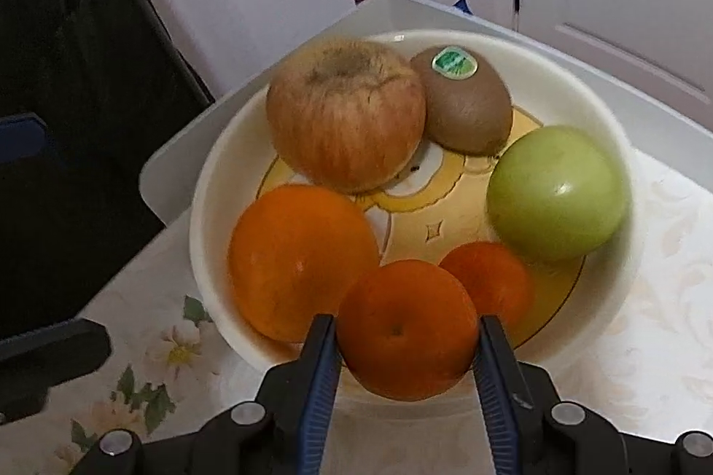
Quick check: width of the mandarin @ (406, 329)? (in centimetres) approximately 4 cm
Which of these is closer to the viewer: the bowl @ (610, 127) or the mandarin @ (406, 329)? the mandarin
